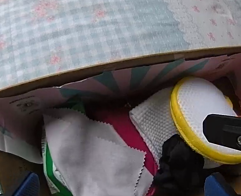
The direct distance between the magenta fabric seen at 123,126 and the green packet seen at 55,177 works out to 8.6 cm.
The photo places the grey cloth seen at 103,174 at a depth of 17.7 cm.
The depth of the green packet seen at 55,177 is 16.8 cm.
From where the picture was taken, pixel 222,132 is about 10.0 cm away.
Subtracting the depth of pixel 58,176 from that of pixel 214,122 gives -5.3 cm.
